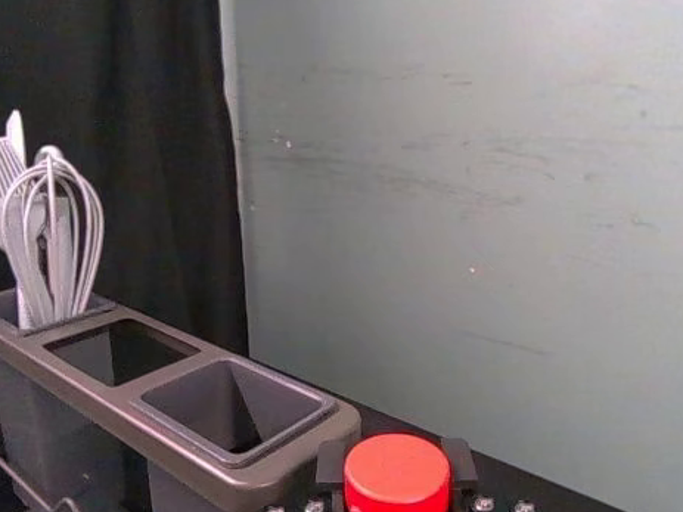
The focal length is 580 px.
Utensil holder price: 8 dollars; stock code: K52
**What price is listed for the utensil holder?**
The listed price is 8 dollars.

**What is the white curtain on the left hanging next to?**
The curtain is black, beside a grey wall.

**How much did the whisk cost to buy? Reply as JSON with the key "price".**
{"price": "can't tell from the photo"}

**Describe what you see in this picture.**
A dark utensil holder with a whisk and other utensils in one compartment stands near a black curtain and a scuffed grey wall, with a round red object at the bottom of the view.

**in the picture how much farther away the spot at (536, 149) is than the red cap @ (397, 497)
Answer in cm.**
Around 52.6 cm

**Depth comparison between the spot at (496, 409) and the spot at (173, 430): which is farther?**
The spot at (496, 409)

